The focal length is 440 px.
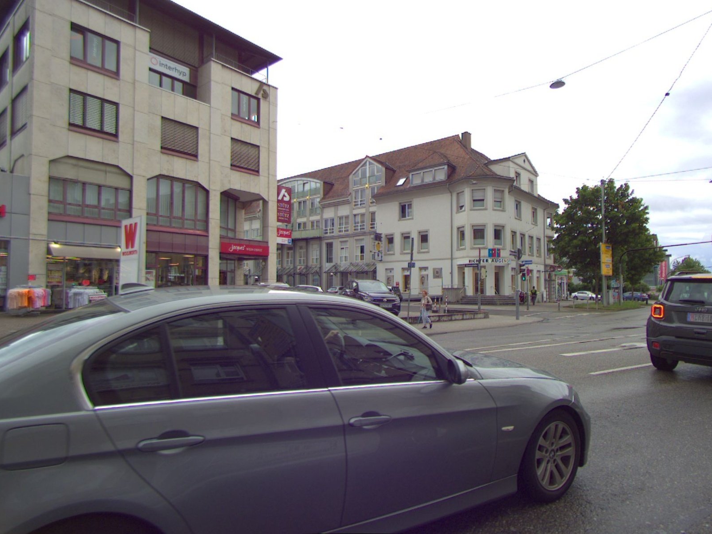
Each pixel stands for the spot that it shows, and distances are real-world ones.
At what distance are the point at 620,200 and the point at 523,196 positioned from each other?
1122cm

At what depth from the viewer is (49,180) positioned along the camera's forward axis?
1997cm

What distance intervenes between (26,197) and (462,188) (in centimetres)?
3256

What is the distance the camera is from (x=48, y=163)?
19.7m

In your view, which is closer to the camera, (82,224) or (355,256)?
(82,224)

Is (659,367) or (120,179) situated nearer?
(659,367)

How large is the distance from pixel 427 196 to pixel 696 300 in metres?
37.9

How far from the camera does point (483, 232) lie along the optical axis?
3966cm

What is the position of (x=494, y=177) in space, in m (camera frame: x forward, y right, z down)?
(39.78, 12.54, -7.82)

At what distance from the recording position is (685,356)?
22.9ft

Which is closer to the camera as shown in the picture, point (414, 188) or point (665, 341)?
point (665, 341)

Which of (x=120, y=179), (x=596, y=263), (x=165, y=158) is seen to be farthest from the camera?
(x=596, y=263)

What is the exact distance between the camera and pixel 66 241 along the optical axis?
20.0m

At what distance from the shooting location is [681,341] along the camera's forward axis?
6790 mm

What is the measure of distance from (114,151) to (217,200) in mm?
5952

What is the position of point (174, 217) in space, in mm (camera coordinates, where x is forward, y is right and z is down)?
(24425, -10105, -2659)

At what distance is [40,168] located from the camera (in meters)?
19.3

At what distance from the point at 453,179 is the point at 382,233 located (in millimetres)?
9905

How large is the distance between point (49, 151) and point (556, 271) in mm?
59419

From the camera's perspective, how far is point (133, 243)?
13468 millimetres

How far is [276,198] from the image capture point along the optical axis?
29.7 m

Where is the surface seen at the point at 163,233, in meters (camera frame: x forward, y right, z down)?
(23.42, -10.25, -1.73)

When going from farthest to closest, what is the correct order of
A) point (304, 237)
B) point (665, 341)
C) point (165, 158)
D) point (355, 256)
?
point (304, 237)
point (355, 256)
point (165, 158)
point (665, 341)
